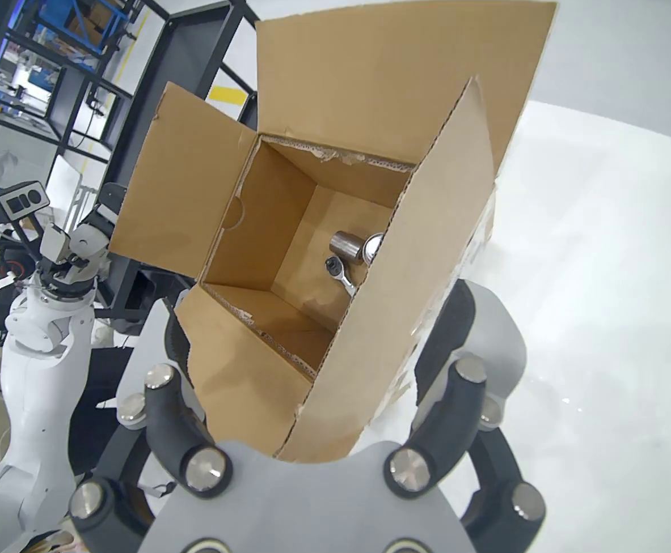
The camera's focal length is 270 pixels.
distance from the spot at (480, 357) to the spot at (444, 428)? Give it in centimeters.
Best guess: 2.3 cm.
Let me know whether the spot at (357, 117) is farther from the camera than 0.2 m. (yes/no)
Yes
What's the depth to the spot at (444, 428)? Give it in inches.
Close to 2.5 in.
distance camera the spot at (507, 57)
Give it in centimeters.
Depth: 18.9 cm.
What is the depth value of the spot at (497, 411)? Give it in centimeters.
Approximately 7.7 cm.
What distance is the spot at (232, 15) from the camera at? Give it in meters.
About 0.546 m.
